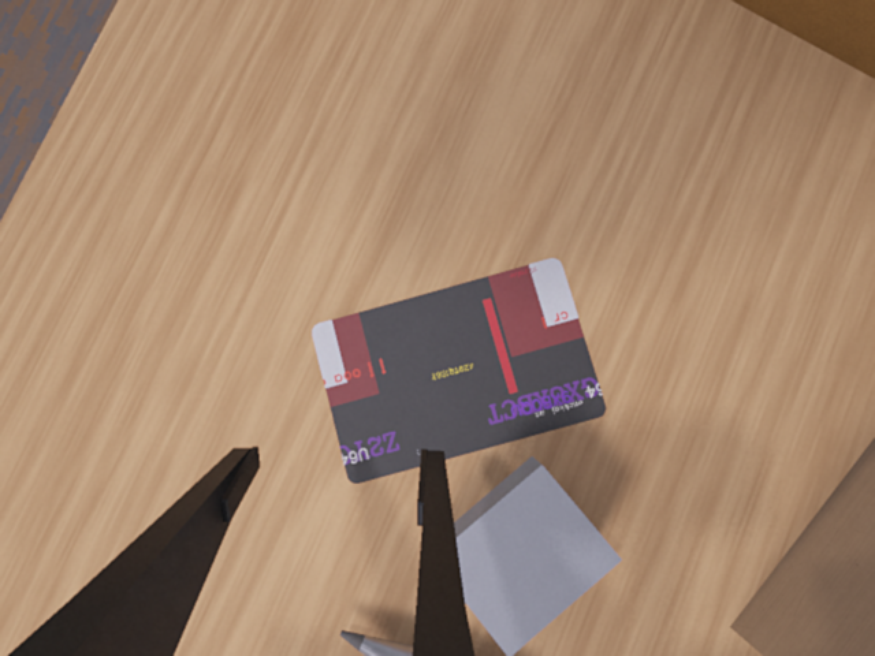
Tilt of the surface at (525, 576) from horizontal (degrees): 0
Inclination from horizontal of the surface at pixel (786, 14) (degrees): 90
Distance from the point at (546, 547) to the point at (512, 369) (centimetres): 5.6
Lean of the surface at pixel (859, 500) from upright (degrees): 0
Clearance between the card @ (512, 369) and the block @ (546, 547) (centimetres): 0.6
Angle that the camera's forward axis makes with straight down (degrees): 8
